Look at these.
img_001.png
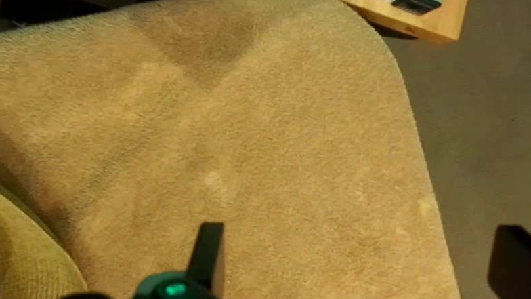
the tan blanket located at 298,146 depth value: 19.5 inches.
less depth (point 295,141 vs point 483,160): Point 295,141.
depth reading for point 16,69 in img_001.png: 16.6 inches.
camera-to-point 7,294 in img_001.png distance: 16.1 inches.
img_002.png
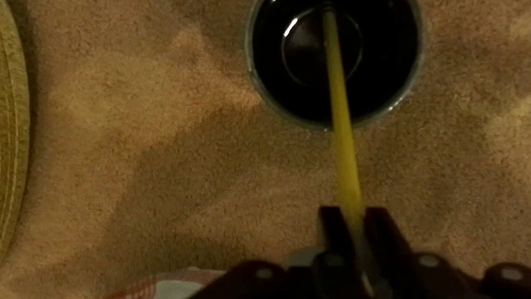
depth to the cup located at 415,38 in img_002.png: 8.2 inches.
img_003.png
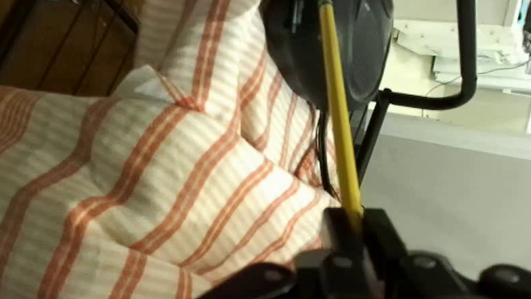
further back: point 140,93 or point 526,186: Point 526,186.
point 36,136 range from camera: 9.1 inches.
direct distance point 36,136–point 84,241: 2.3 inches.
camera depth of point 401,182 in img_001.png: 20.8 inches.
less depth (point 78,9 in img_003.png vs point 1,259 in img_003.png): Point 1,259 in img_003.png.
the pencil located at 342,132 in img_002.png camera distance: 7.6 inches.
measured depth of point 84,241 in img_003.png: 8.2 inches.
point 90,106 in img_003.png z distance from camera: 9.1 inches.
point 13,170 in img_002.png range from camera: 11.4 inches.
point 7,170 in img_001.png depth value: 16.4 inches.
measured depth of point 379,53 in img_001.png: 20.5 inches.
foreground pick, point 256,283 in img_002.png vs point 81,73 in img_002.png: Point 256,283 in img_002.png.
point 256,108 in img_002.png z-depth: 11.8 inches.
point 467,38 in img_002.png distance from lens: 11.3 inches.
